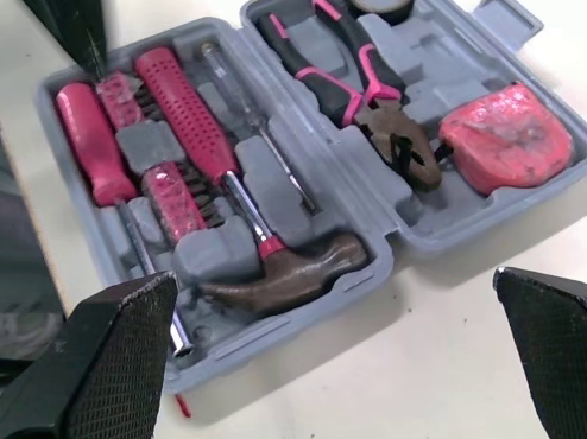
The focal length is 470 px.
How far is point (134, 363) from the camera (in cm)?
7.7
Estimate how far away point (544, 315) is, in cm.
8.2
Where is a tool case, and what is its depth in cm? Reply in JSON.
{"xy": [453, 56], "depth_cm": 27.1}
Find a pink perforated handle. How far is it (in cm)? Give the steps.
Pixel: (90, 137)
Edge pixels: (73, 152), (114, 136)
Apparent size = √((114 - 73)² + (152 - 136)²) = 44 px
Physical size ≈ 2.3 cm
Distance from the camera = focal length × physical size / apparent size = 470 × 2.3 / 44 = 24.6 cm
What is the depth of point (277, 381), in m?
0.197
